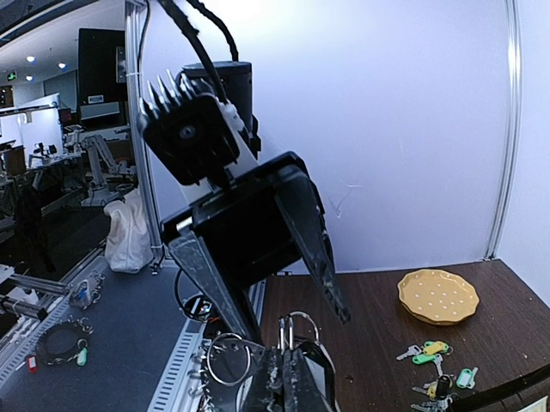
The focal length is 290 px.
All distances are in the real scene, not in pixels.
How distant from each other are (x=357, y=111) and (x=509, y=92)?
0.469m

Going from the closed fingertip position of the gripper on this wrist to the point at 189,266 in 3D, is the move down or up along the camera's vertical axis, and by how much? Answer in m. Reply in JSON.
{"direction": "up", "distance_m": 0.022}

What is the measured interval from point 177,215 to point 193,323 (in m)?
0.467

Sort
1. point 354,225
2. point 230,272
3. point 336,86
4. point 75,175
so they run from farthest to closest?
point 75,175, point 354,225, point 336,86, point 230,272

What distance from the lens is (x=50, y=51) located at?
286.5 centimetres

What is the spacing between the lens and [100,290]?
2.111ft

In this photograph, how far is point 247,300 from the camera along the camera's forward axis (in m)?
0.176

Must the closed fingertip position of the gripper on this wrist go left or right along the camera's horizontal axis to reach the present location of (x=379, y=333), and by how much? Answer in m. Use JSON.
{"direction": "right", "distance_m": 0.195}

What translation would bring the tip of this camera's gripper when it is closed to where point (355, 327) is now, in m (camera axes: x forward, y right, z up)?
(0.444, 0.151, -0.194)

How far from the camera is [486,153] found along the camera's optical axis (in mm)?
665

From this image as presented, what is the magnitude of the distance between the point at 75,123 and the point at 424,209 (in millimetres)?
4568

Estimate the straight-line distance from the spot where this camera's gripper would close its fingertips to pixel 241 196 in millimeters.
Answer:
97

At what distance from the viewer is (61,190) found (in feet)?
11.262

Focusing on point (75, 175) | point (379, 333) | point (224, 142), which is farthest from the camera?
point (75, 175)

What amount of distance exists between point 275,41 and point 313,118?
0.678ft

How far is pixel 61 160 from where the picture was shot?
10.066 ft

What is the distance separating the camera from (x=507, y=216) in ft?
2.236

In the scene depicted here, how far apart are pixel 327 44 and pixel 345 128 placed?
0.681 feet

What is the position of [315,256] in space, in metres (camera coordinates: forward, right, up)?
(0.137, 0.017, -0.025)

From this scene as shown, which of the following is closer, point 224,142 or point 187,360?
point 224,142

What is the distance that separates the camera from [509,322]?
46.2 centimetres

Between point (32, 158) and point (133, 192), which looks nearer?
point (133, 192)

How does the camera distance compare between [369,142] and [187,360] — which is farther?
[369,142]

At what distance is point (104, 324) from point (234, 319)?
584mm

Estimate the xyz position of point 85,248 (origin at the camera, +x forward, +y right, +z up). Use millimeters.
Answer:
(2339, -1843, -429)

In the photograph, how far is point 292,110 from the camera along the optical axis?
666 millimetres

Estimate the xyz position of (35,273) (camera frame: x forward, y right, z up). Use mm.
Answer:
(1688, -1908, -548)
